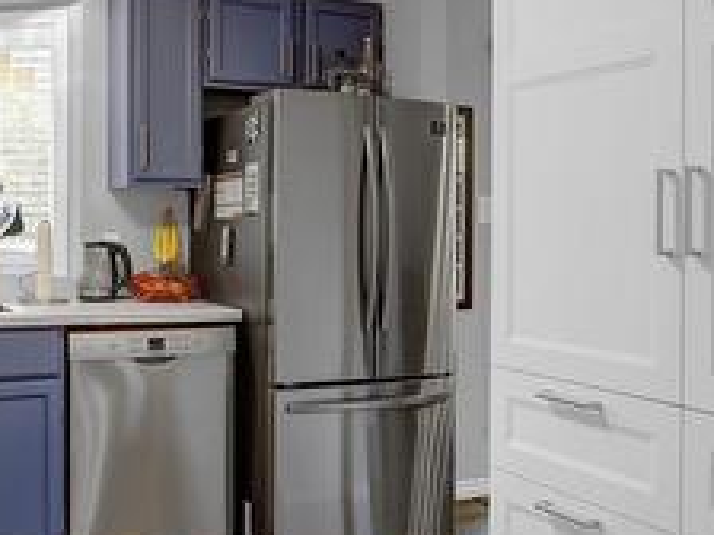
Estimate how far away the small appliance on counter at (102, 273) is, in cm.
376.4
